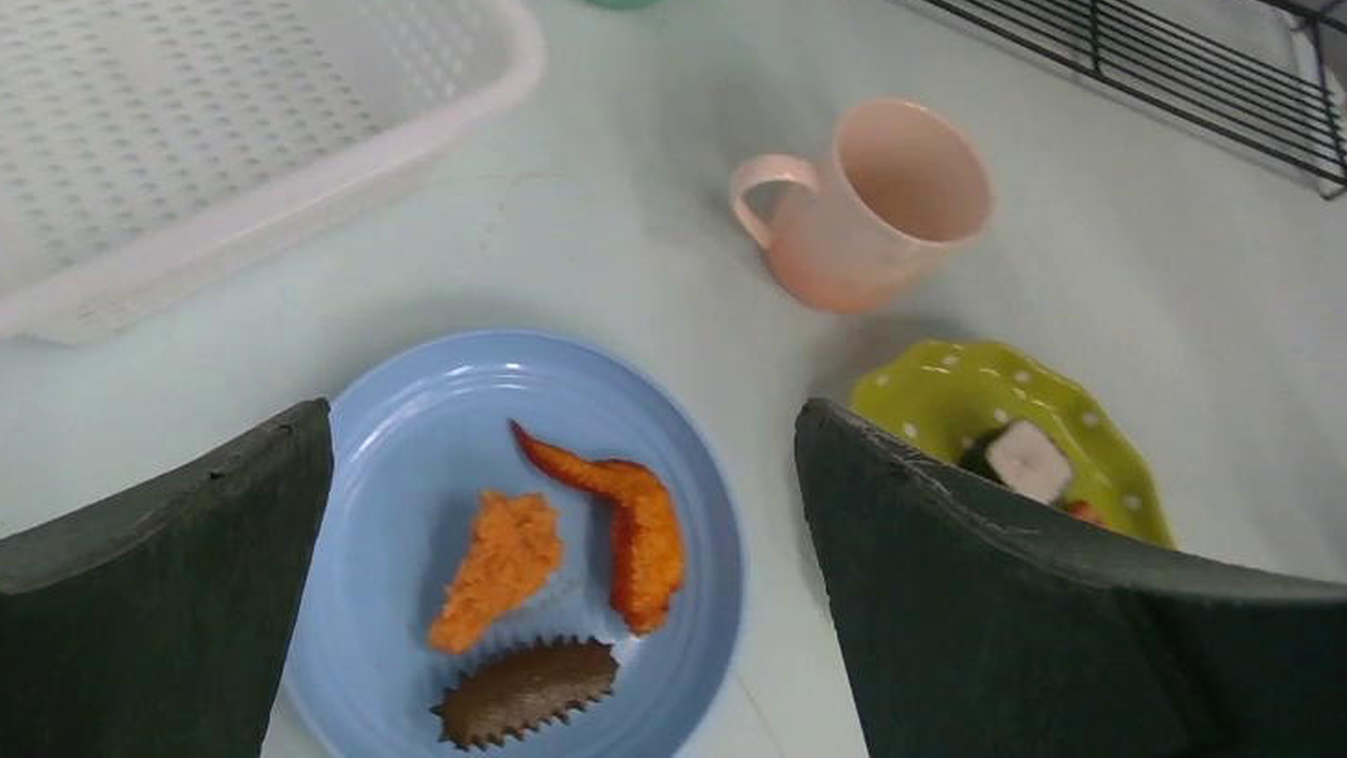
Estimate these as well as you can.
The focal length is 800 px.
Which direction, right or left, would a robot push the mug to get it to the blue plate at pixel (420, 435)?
left

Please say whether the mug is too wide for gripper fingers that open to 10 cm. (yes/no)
no

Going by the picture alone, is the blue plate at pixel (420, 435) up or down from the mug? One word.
down

